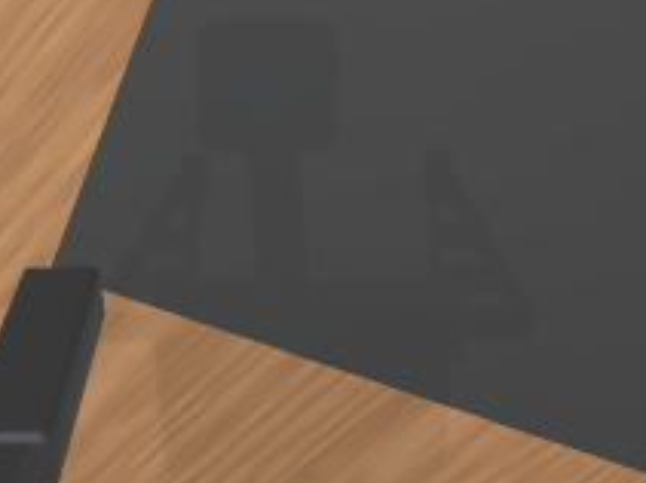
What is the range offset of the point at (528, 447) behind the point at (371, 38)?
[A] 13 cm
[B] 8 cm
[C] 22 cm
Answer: A
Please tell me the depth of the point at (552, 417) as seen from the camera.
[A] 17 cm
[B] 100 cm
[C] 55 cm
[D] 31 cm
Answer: C
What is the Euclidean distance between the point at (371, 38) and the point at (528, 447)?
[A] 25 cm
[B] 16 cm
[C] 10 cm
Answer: A
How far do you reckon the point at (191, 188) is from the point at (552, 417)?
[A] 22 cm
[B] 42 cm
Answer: A
